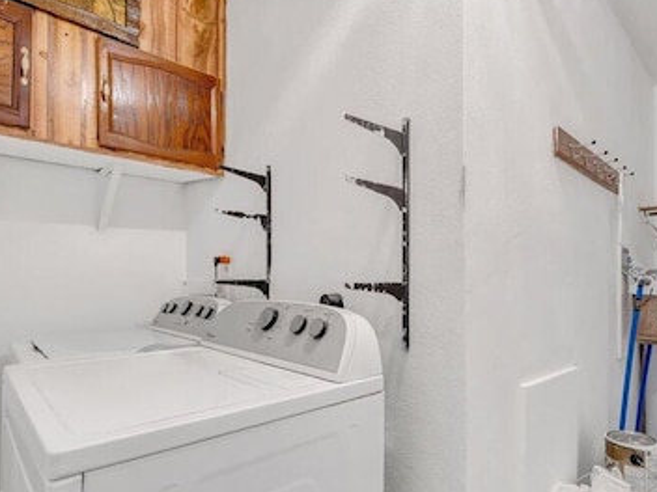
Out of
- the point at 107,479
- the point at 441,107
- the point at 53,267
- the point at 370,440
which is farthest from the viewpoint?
the point at 53,267

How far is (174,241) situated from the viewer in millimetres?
2363

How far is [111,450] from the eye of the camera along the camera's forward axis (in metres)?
0.64

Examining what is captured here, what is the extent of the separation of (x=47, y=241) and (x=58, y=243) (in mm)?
40

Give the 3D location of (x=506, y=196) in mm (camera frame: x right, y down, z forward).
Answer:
(543, -142, 1277)

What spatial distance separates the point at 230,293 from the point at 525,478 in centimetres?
140

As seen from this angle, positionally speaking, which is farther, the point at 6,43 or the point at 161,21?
the point at 161,21

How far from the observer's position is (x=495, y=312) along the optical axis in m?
1.19

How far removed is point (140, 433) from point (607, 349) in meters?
2.09

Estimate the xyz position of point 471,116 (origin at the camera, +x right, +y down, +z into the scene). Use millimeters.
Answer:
(388, -337, 1156)

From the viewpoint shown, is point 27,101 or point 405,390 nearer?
point 405,390

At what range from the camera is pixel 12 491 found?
0.92 meters

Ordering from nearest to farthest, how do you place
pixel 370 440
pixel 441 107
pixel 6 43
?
pixel 370 440, pixel 441 107, pixel 6 43

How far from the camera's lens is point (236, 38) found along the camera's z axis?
2.12 m

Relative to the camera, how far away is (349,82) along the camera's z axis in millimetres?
1480

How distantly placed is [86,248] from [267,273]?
35.1 inches

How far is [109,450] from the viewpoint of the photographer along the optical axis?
0.64 m

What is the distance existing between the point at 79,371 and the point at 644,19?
9.81ft

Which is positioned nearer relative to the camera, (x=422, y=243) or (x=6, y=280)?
(x=422, y=243)

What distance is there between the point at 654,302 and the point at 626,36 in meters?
1.52

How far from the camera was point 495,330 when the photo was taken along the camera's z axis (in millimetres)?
1181

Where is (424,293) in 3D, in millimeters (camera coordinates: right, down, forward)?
(276, 137, 1186)

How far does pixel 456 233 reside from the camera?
1.12m
